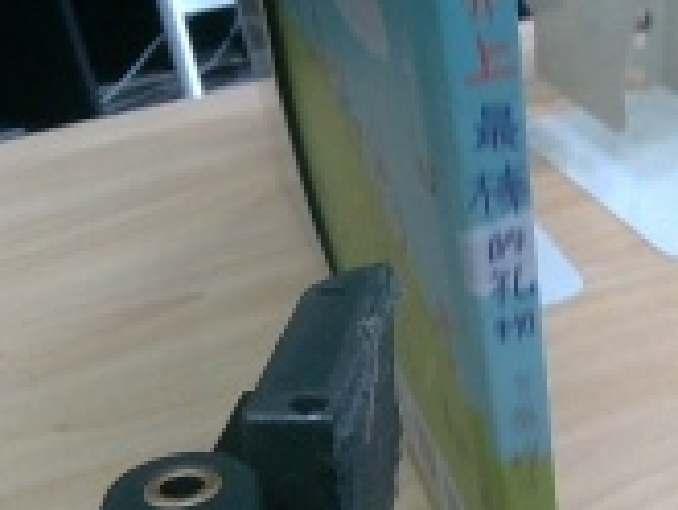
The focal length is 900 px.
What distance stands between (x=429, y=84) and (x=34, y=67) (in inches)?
67.28

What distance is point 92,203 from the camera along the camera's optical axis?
1.371 feet

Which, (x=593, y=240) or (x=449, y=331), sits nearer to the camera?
(x=449, y=331)

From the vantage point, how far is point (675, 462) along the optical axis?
0.232 meters

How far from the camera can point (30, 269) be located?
1.237 ft

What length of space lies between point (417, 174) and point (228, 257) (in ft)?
0.788

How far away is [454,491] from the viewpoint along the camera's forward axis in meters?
0.180

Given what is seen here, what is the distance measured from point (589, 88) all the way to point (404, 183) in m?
0.258

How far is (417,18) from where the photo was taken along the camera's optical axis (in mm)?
105

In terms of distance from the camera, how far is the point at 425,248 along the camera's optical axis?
0.450ft

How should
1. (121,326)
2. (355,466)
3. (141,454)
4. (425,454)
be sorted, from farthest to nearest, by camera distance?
1. (121,326)
2. (141,454)
3. (425,454)
4. (355,466)

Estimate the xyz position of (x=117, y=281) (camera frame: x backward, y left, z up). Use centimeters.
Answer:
(-36.0, 8.4, -1.1)

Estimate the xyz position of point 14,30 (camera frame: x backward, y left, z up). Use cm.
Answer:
(-166.8, 55.4, 38.4)

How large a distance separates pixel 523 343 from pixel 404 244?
4.0cm

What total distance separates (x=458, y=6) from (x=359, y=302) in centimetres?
3.3

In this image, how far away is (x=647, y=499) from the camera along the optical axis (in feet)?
0.731

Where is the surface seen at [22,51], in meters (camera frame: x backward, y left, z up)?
(-1.693, 0.549, 0.355)

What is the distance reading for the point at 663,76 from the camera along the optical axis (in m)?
0.430

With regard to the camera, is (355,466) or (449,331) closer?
(355,466)

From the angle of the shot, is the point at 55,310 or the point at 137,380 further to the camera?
the point at 55,310

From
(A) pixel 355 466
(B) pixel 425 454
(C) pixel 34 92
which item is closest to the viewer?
(A) pixel 355 466

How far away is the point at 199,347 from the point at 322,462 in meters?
0.247

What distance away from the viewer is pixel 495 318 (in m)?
0.118
